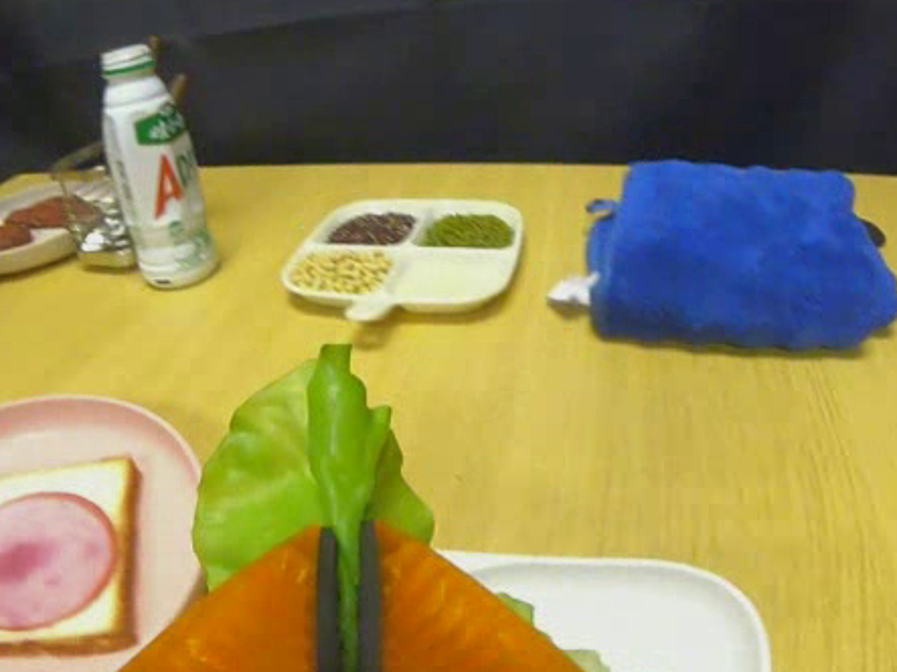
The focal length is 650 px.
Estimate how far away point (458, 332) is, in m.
0.384
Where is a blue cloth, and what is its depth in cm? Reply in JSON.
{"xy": [736, 262], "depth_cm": 31.5}
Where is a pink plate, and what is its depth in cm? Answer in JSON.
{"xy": [53, 430], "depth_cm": 30.8}
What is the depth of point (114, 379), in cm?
38.0
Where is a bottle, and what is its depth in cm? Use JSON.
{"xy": [142, 120], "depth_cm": 42.8}
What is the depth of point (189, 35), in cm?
72.0
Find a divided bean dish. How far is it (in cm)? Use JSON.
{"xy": [393, 252], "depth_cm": 45.3}
